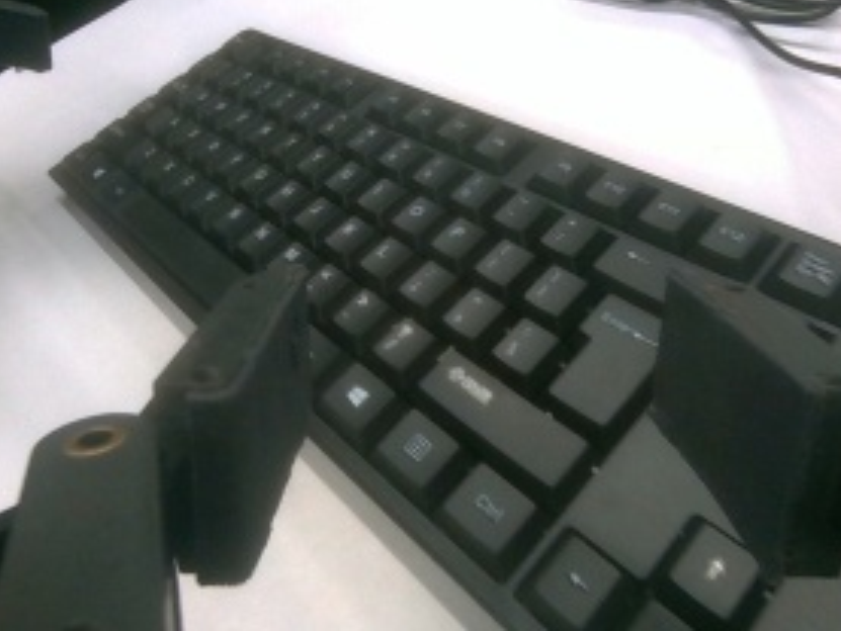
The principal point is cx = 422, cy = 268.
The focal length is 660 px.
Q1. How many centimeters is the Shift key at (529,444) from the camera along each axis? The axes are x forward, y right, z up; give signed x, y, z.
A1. (15.3, 2.5, -4.1)

